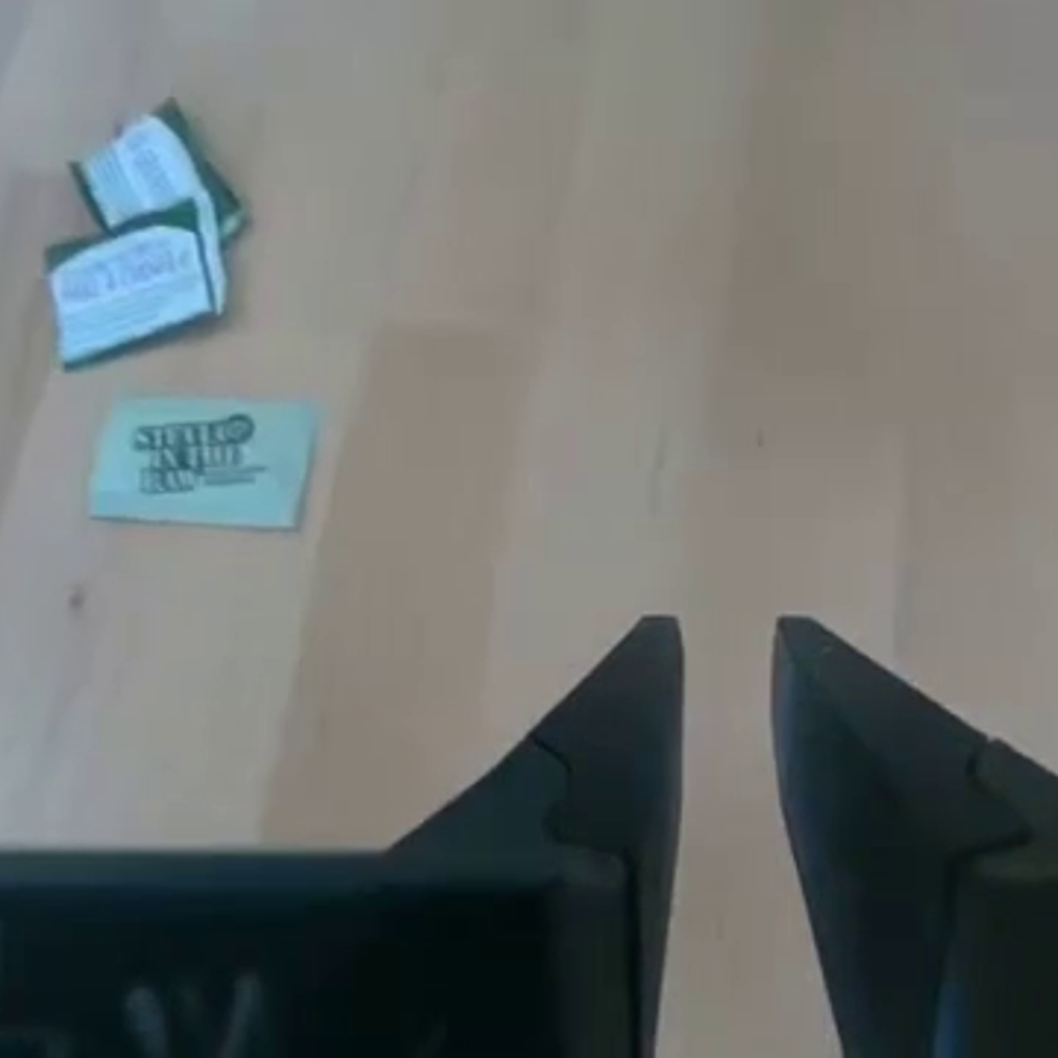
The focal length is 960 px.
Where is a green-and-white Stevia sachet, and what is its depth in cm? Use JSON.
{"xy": [148, 171], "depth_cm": 27.5}
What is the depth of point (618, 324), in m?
0.245
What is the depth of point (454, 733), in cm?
22.0
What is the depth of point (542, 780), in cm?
6.9
